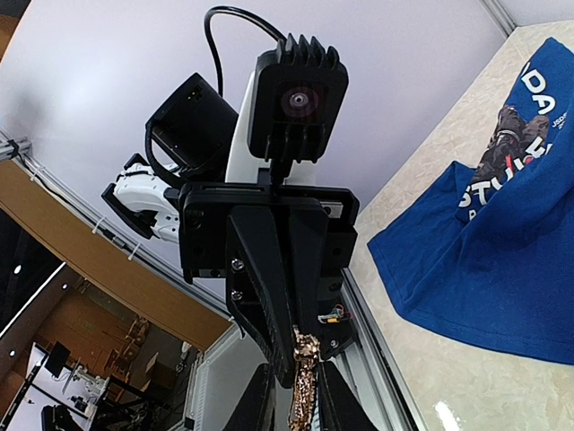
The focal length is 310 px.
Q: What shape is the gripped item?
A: It is narrow and elongated.
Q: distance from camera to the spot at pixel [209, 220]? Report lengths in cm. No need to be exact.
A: Maybe 15 cm.
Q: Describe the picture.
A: A black robotic gripper with a camera mounted on it is in front of a pale tabletop with a blue printed cloth, with a cluttered room in the background.
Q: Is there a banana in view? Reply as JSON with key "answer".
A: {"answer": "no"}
